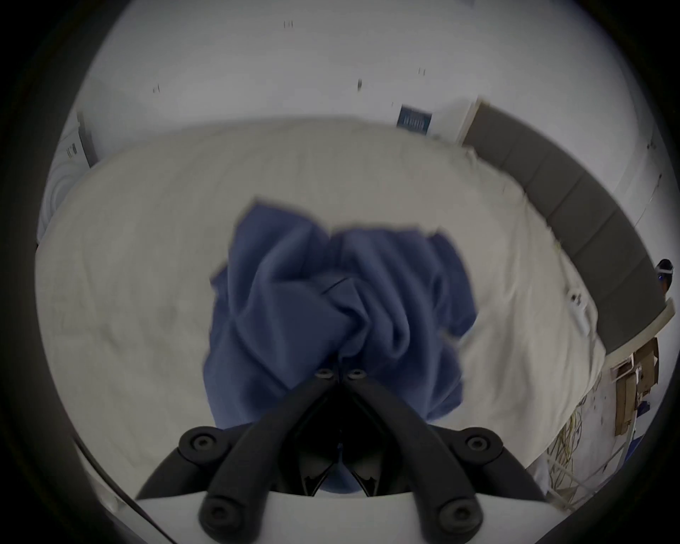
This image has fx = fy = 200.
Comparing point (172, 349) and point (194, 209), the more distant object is point (194, 209).
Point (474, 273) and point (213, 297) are 0.480 meters apart.
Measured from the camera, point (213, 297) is 0.254 meters away.
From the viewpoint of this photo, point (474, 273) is 0.361 meters away.
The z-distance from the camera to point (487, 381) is 0.242 meters.
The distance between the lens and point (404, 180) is 0.533 meters.
